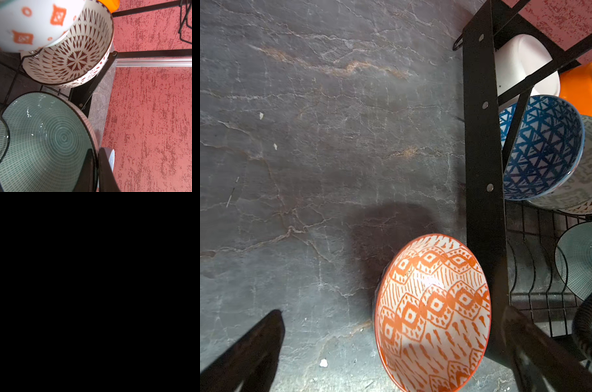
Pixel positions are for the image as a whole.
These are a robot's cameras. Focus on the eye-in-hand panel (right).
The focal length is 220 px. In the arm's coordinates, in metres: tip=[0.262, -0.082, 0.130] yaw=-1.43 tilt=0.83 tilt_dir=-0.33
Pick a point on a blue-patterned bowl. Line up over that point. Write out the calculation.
Blue-patterned bowl: pixel (540, 149)
Going straight down, the gripper lands at: (331, 287)
Error right in the picture: about 0.241 m
Error up in the picture: about 0.148 m
Picture right, in the arm's axes = (cos(yaw), sin(yaw)) = (cos(-1.43), sin(-1.43)) = (0.140, -0.990)
Picture up, in the arm's axes = (-sin(yaw), cos(yaw)) = (0.990, 0.140)
Move = error right * picture right + error up * picture up = 0.241 * (0.140, -0.990) + 0.148 * (0.990, 0.140) = (0.180, -0.218) m
Target = tip + move = (0.262, -0.082) + (0.180, -0.218) = (0.442, -0.300) m
Length of the move = sqrt(0.180^2 + (-0.218)^2) = 0.283 m
Lined up to begin with (within 0.02 m)? 0.283 >= 0.02, so no
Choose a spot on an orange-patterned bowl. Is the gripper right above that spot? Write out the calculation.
Orange-patterned bowl: pixel (432, 312)
Going straight down, the gripper lands at: (331, 287)
Error right in the picture: about 0.099 m
Error up in the picture: about -0.027 m
Picture right, in the arm's axes = (cos(yaw), sin(yaw)) = (cos(-1.43), sin(-1.43)) = (0.140, -0.990)
Picture up, in the arm's axes = (-sin(yaw), cos(yaw)) = (0.990, 0.140)
Move = error right * picture right + error up * picture up = 0.099 * (0.140, -0.990) + (-0.027) * (0.990, 0.140) = (-0.013, -0.102) m
Target = tip + move = (0.262, -0.082) + (-0.013, -0.102) = (0.249, -0.184) m
Length of the move = sqrt((-0.013)^2 + (-0.102)^2) = 0.103 m
Lined up (within 0.02 m)? 0.103 >= 0.02, so no
